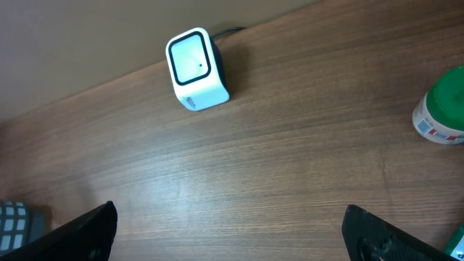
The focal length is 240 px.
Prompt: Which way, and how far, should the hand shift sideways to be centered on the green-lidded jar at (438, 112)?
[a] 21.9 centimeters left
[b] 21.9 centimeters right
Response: [b]

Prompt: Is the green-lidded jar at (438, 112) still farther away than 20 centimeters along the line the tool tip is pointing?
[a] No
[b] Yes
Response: [a]

